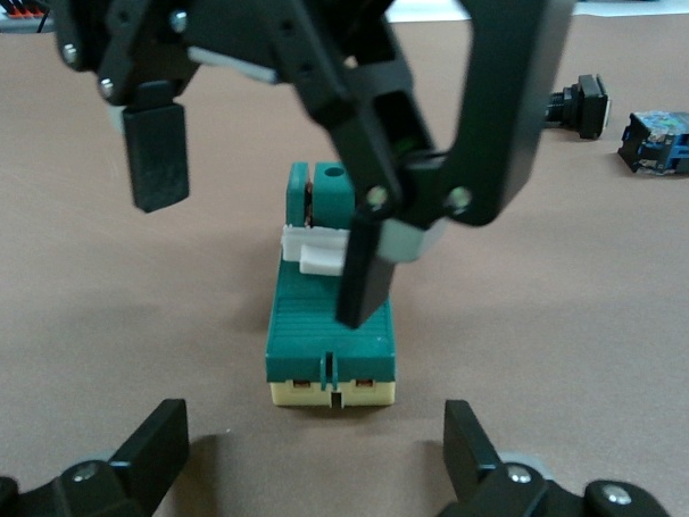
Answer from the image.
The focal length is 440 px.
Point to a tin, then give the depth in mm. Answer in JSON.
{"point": null, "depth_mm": null}

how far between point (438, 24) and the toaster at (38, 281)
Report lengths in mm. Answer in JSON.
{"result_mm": null}

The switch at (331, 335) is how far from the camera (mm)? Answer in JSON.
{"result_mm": 146}

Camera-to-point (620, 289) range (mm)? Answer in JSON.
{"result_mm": 204}

